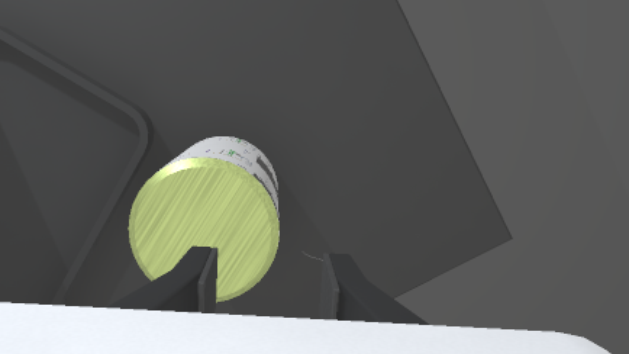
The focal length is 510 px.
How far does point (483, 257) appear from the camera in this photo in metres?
1.380

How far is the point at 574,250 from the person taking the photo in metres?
1.396

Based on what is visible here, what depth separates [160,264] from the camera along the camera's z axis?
9.53 inches

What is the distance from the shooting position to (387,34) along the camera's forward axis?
0.340 meters

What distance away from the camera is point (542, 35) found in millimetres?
1288

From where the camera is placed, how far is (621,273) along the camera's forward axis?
141.8 centimetres

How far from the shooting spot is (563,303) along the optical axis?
142.2cm

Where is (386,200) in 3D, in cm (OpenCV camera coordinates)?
(4.9, 1.7, 36.0)

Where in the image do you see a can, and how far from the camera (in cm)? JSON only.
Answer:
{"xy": [210, 213], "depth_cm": 24.0}

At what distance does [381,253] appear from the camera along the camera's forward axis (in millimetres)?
366

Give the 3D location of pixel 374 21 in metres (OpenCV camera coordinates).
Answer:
(0.039, -0.102, 0.337)

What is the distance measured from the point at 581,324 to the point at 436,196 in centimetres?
130.5
